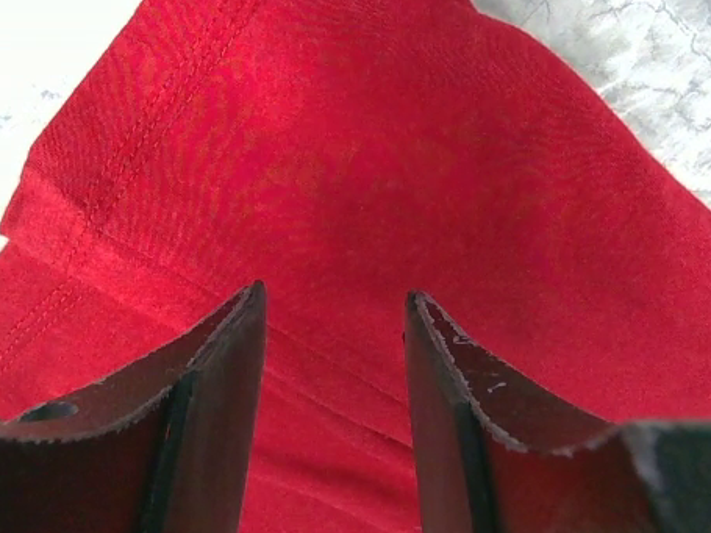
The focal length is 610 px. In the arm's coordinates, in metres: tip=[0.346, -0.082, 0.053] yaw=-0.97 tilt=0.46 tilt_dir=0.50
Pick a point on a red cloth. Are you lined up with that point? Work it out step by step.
Red cloth: at (307, 119)
Where the gripper would land: (334, 235)
Gap right in the image ≈ -0.007 m
Gap up in the image ≈ 0.035 m
Image right, in the arm's axes = (cos(yaw), sin(yaw)) = (cos(-0.97), sin(-0.97)) = (0.565, -0.825)
Image up, in the arm's axes = (-sin(yaw), cos(yaw)) = (0.825, 0.565)
Move = gap right · image right + gap up · image up = -0.007 · (0.565, -0.825) + 0.035 · (0.825, 0.565) = (0.025, 0.026) m
Goal = tip + move = (0.346, -0.082) + (0.025, 0.026) = (0.371, -0.056) m
Length of the move = √(0.025² + 0.026²) = 0.036 m
Lined up (within 0.02 m)? 0.036 ≥ 0.02, so no
